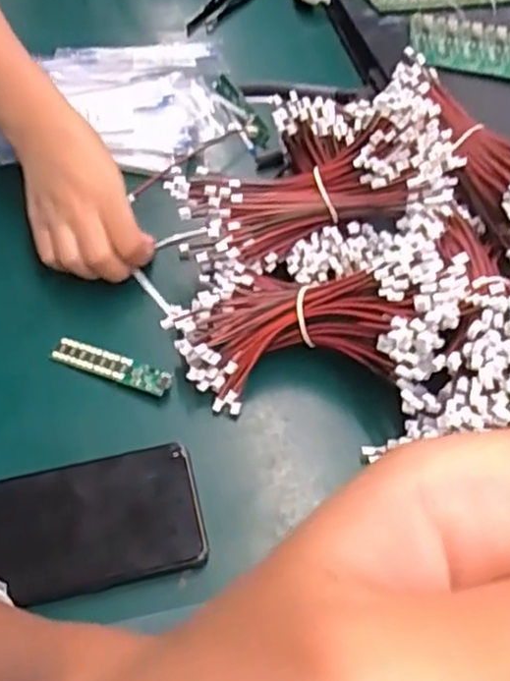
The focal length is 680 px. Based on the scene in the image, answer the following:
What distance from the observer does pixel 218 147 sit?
56.1 centimetres

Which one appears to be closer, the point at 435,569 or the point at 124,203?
the point at 435,569

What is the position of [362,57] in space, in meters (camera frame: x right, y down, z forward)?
(0.094, -0.250, 0.610)

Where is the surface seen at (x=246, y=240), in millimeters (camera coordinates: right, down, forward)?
(-6, -63, 432)

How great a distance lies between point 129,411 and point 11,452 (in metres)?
0.070

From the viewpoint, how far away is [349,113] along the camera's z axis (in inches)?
19.50

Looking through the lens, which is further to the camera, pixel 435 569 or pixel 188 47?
pixel 188 47

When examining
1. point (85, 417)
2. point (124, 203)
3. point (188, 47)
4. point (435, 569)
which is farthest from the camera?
point (188, 47)

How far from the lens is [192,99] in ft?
1.854

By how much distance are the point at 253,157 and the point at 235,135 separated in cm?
2.6

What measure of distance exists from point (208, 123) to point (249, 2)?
0.213 metres

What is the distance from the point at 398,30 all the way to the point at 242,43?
0.144 meters

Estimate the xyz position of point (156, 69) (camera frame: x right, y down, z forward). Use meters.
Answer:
(-0.086, -0.235, 0.593)

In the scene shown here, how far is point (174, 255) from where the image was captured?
491 millimetres

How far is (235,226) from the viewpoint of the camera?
43.0cm

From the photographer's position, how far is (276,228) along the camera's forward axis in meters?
0.436

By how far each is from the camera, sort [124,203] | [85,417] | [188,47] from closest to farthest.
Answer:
[85,417]
[124,203]
[188,47]

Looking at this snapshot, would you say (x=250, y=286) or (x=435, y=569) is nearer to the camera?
(x=435, y=569)

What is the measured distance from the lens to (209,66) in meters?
0.617

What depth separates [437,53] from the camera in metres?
0.585

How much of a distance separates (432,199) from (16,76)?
286 mm

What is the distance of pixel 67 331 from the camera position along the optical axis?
0.444 meters

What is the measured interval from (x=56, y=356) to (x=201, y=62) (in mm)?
327
